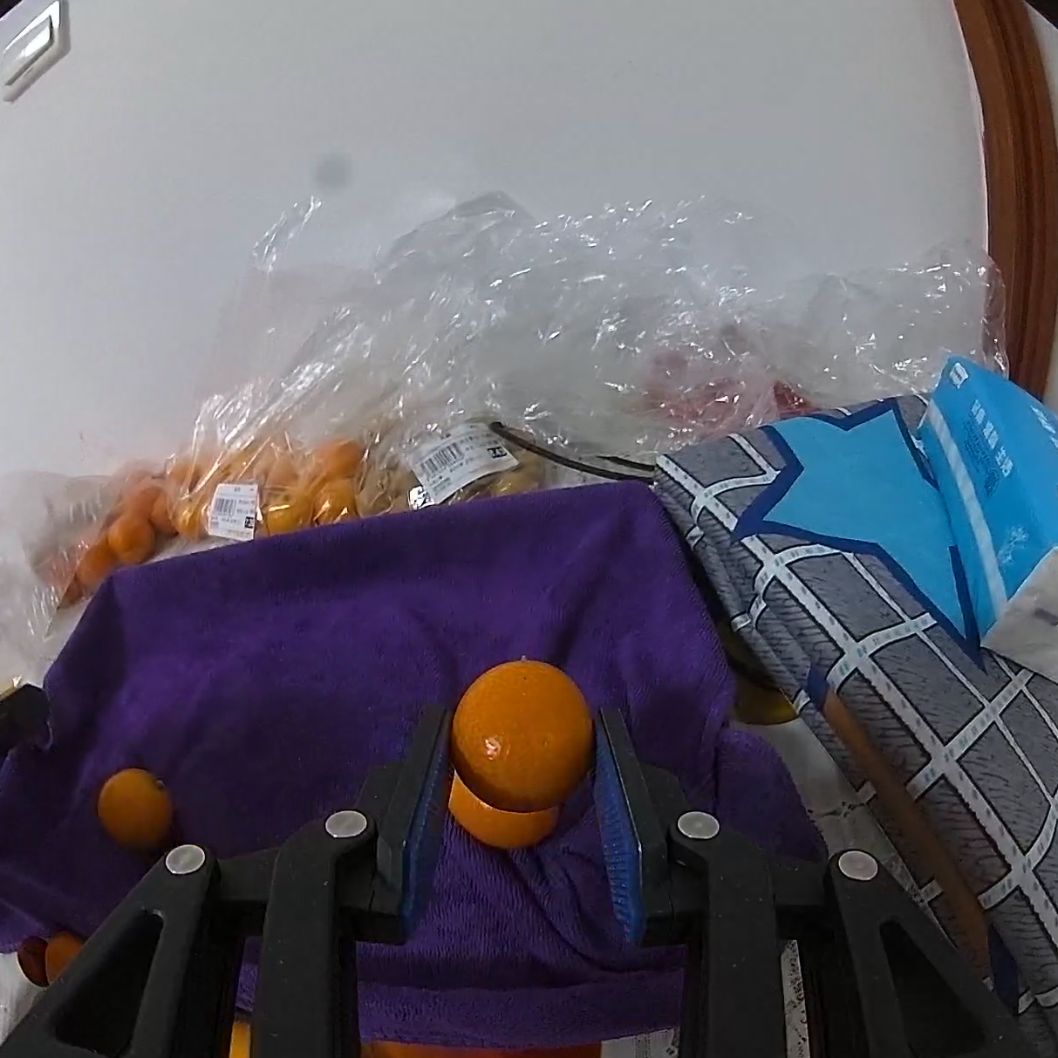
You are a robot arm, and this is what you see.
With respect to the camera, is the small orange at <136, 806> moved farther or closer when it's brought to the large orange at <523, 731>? Closer
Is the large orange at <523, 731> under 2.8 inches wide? Yes
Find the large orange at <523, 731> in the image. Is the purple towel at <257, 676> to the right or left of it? Left
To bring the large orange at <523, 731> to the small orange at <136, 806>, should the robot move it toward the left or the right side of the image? Left
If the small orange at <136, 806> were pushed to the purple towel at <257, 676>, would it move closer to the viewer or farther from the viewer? Farther
